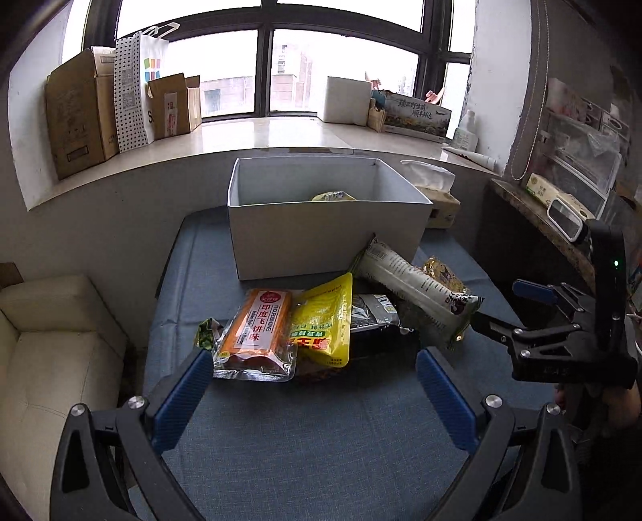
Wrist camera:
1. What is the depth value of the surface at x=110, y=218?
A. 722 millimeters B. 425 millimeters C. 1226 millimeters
B
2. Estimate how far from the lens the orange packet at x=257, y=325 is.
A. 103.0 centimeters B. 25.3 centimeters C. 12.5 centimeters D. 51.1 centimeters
B
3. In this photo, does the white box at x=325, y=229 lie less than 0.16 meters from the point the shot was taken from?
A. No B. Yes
A
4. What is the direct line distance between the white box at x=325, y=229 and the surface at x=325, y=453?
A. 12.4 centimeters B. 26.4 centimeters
B
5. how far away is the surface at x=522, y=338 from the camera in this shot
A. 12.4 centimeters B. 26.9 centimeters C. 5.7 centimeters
A
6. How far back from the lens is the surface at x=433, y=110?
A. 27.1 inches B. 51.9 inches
A
